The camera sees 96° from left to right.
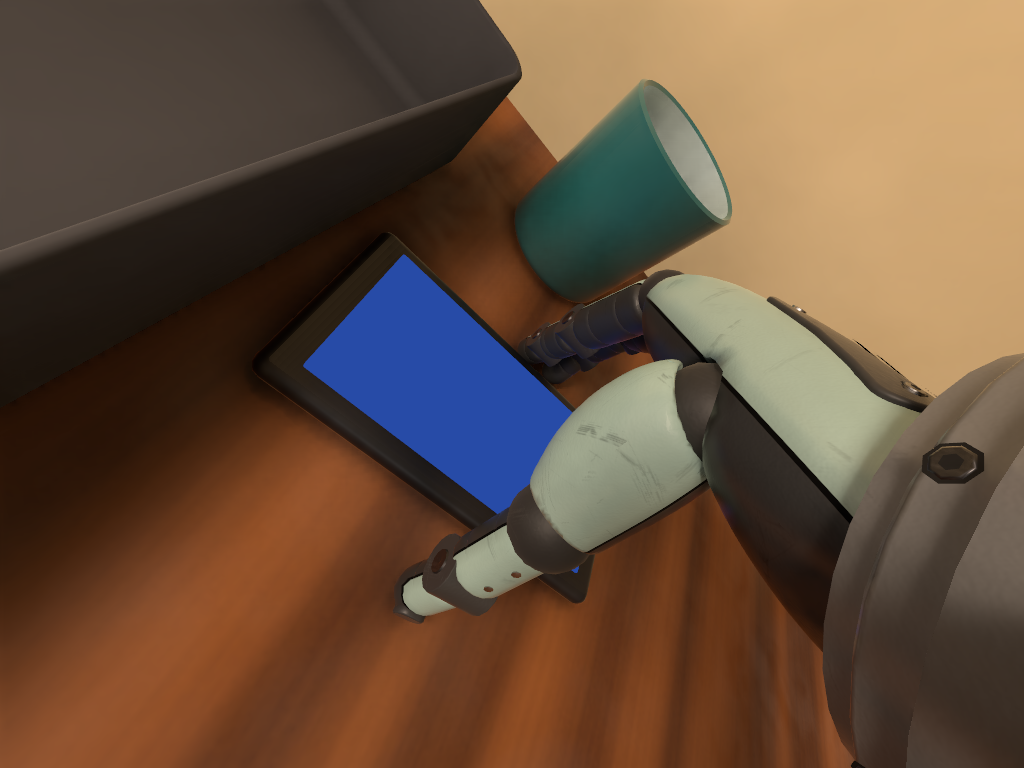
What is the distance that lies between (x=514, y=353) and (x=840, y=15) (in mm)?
429

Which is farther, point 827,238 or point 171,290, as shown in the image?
point 827,238

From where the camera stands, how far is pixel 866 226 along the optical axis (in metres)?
0.455

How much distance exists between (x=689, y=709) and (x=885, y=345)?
0.525 m

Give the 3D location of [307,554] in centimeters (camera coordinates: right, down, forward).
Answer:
(-5.0, 4.2, 11.2)

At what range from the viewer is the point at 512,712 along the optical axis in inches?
5.23

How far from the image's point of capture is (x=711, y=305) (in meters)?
0.087

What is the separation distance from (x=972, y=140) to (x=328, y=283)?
0.537m

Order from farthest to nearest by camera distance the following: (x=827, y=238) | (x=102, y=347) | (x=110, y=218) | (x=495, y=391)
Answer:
(x=827, y=238) > (x=495, y=391) > (x=102, y=347) > (x=110, y=218)

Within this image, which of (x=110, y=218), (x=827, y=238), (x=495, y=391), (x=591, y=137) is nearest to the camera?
(x=110, y=218)

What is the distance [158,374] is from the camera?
104 mm

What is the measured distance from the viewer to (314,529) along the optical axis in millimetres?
115

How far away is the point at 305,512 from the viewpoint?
0.115m

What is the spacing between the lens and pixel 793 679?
0.806 ft

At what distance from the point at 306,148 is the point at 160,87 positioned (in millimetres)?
73

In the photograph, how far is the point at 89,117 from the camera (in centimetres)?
11.1

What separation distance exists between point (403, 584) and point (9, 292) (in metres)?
0.092

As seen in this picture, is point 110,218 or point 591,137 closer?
point 110,218

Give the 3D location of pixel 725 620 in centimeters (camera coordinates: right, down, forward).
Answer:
(10.4, 11.5, 22.2)

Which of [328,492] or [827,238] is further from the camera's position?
[827,238]

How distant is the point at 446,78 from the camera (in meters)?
0.183

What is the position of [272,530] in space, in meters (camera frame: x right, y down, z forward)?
(-0.057, 0.035, 0.109)

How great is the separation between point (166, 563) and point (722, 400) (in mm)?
111
